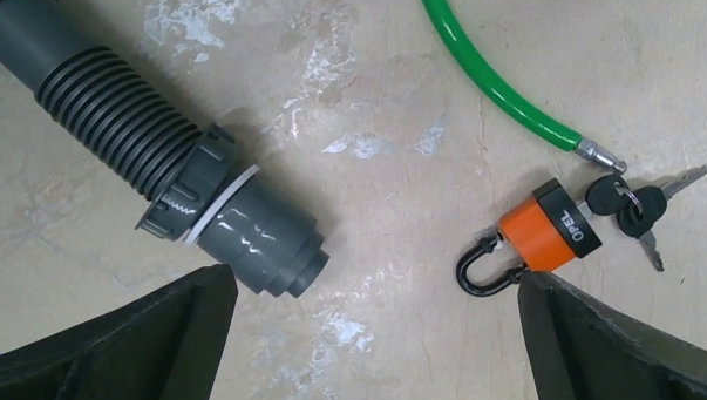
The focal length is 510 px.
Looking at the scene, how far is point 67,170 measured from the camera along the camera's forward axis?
1.056 ft

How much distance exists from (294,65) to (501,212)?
148 mm

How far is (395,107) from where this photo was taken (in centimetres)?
28.7

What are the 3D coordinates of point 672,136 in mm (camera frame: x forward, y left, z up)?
(272, -183, 36)

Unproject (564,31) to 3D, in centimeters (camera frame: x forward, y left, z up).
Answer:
(26.3, -11.5, 9.2)

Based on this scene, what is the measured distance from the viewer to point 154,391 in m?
0.10

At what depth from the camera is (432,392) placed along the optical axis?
0.34 metres

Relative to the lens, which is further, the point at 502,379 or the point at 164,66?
the point at 502,379

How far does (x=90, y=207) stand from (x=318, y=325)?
15.9 centimetres

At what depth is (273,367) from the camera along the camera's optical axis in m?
0.35

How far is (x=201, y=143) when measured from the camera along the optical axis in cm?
25.6

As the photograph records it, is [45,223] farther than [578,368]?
Yes

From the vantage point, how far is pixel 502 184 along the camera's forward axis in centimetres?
29.2

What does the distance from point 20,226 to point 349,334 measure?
8.63 inches

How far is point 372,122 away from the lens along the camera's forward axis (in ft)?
0.95

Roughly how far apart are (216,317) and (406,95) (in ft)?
0.60

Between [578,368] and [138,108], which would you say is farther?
[138,108]

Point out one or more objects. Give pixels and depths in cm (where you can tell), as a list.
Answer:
- grey hose (131, 133): 25.6 cm
- green cable (483, 74)
